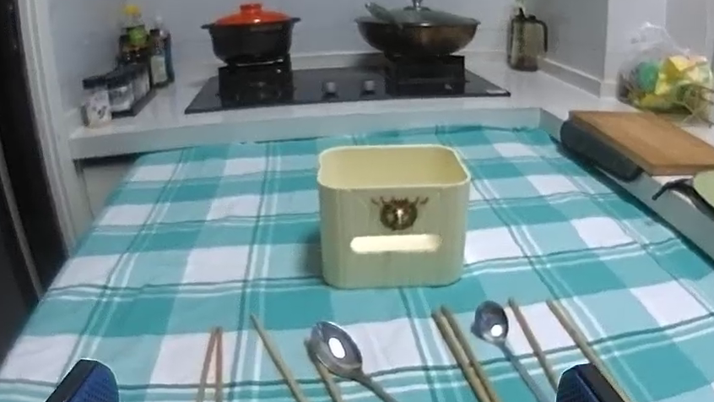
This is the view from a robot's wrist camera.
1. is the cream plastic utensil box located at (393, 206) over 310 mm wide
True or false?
False.
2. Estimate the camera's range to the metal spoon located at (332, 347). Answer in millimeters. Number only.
463
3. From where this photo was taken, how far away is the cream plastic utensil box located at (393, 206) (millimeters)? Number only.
532
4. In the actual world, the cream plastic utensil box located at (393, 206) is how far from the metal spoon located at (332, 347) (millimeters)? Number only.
159
